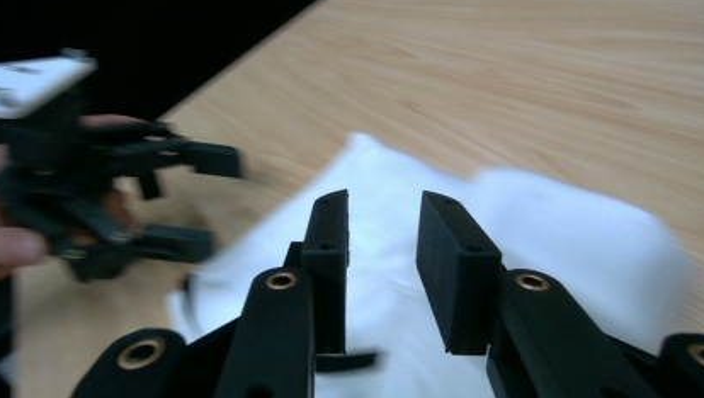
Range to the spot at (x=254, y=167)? 12.5in.
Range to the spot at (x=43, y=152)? 8.1in.
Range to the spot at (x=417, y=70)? 12.8in.
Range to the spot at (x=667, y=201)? 7.2in.
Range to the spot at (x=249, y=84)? 16.6in.
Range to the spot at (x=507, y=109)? 10.2in.
